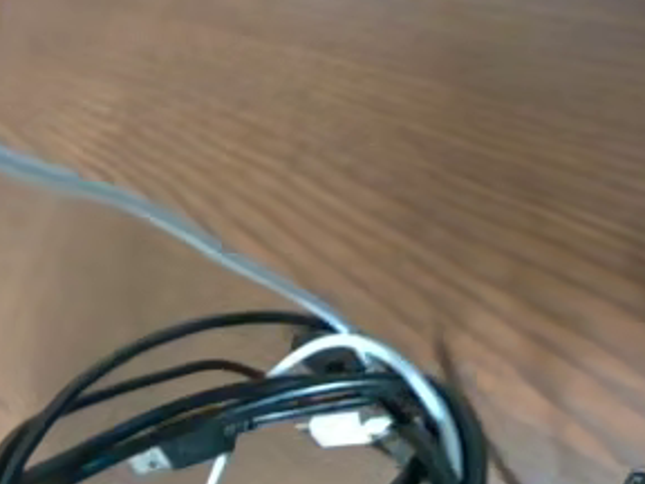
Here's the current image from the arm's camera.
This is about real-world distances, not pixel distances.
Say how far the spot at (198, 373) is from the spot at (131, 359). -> 2.6 in
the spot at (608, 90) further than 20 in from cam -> no
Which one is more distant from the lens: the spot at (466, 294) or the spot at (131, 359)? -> the spot at (131, 359)
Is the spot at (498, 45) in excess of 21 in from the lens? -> no
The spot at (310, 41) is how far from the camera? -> 18.2 in
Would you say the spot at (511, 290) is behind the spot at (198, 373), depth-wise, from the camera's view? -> no
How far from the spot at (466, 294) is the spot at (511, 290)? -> 0.9 in
